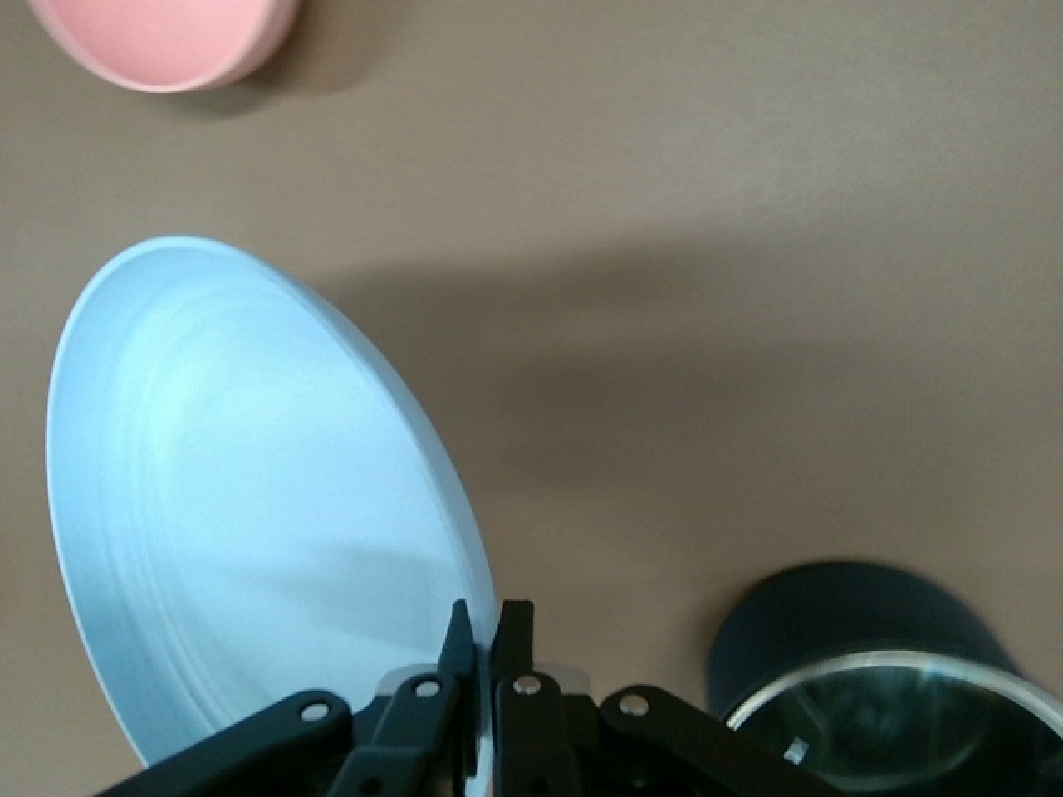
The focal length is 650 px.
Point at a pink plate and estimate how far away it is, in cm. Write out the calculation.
Position in the image: (145, 45)
Edge pixels: (63, 46), (276, 46)
Apparent size = 276 - 63 = 213 px
Real size ≈ 10.1 cm
Depth = focal length · real size / apparent size = 650 · 10.1 / 213 = 30.8 cm
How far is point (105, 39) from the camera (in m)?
0.326
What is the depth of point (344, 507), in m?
0.202
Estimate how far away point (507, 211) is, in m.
0.340
